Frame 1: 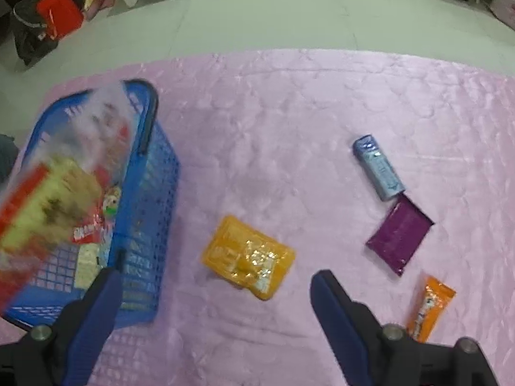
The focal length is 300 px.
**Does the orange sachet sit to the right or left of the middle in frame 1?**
Right

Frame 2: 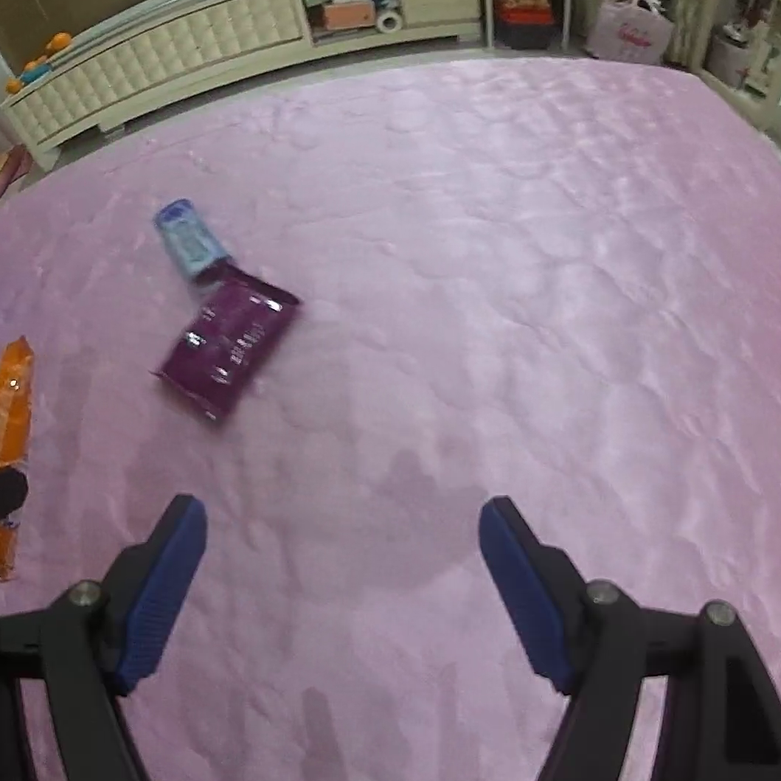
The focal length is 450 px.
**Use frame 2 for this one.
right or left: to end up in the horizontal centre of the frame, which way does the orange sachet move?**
Right

